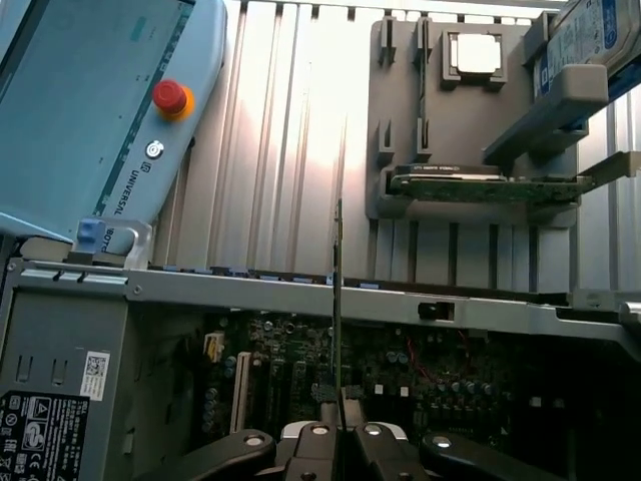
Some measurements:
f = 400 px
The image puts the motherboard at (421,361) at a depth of 14.1 inches.
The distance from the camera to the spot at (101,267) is 9.2 inches.
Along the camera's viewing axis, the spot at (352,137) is 16.1 inches out.
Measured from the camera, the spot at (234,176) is 16.0 inches away.
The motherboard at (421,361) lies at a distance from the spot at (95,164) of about 14.2 inches.
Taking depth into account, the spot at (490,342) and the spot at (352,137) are 9.4 inches apart.
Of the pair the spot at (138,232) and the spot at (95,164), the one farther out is the spot at (95,164).
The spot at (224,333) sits 14.3 inches from the camera.
